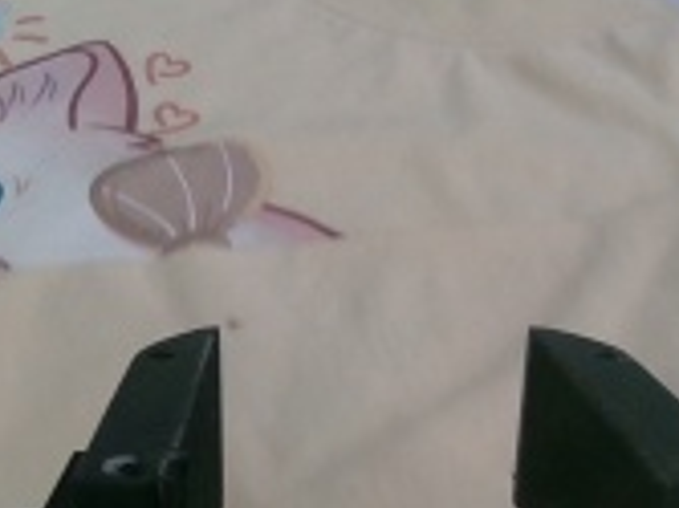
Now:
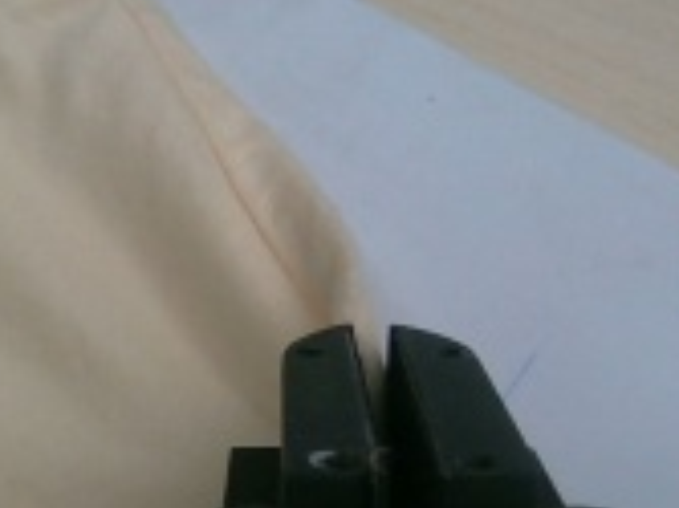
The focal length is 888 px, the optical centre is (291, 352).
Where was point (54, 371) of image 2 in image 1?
out of view
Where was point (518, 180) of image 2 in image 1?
out of view
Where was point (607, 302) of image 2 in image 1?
out of view
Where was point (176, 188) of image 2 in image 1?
out of view
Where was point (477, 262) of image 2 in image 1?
out of view
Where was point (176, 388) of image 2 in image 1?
out of view
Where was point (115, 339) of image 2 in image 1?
out of view
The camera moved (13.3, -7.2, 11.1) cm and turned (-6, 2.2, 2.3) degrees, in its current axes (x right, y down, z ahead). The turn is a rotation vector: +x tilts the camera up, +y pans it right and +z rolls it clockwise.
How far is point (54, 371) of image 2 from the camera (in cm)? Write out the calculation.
Match in image 1: out of view, so can't triangulate
Depth by eye ≈ 10.3 cm
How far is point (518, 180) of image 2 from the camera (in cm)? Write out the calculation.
Match in image 1: out of view, so can't triangulate
Depth by eye ≈ 14.8 cm
